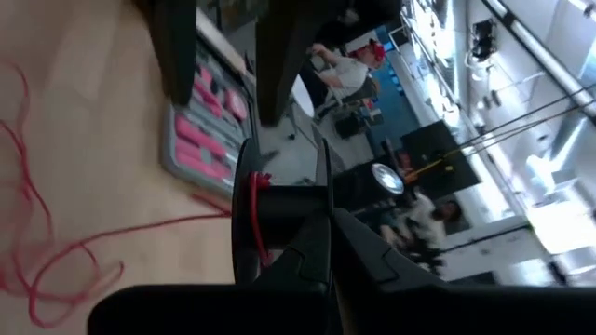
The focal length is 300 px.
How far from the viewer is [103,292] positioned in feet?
0.866

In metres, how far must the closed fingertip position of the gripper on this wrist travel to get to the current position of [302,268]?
0.048

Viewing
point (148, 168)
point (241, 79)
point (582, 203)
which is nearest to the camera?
point (148, 168)

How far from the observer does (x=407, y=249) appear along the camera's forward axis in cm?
260.9

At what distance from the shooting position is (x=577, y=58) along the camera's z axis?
2878 mm

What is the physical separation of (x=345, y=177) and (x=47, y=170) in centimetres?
84.2

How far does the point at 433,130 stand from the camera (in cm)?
266.2

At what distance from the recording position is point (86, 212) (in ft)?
0.907

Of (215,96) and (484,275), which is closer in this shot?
(215,96)

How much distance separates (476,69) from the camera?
4.445 m

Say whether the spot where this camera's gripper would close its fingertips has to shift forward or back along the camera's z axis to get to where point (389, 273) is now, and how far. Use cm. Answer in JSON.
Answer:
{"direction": "back", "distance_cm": 4.8}

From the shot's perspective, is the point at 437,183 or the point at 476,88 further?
the point at 476,88

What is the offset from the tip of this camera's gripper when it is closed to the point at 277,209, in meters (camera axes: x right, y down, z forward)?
(-0.020, -0.002, 0.013)

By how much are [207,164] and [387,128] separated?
4.798 metres

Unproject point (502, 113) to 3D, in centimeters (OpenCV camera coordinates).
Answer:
(276.6, -75.6, 411.9)

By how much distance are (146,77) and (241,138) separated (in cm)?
19.1

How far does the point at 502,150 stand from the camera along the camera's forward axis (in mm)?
4306

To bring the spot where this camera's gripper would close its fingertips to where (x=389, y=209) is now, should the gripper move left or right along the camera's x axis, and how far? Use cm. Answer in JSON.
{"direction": "right", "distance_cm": 79.5}

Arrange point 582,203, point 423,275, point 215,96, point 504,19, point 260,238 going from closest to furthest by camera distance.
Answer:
point 423,275 → point 260,238 → point 215,96 → point 504,19 → point 582,203

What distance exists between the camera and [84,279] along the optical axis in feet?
0.832

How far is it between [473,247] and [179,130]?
4466 millimetres

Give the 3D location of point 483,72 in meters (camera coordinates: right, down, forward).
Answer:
(2.659, -1.410, 4.364)

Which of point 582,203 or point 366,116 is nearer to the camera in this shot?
point 582,203

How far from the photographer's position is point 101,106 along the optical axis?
13.26 inches

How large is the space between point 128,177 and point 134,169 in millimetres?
14

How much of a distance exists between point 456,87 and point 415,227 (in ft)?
9.685

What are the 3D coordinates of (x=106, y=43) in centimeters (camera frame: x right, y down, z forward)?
(-24.7, -16.0, 38.1)
